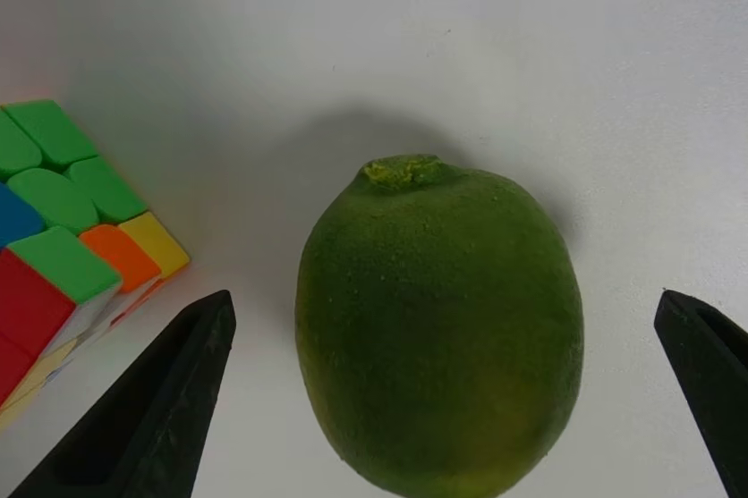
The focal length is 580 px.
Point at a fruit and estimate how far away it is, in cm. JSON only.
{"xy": [439, 330], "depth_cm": 10.7}
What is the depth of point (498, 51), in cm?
14.5
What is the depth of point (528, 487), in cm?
19.7
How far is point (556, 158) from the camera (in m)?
0.155
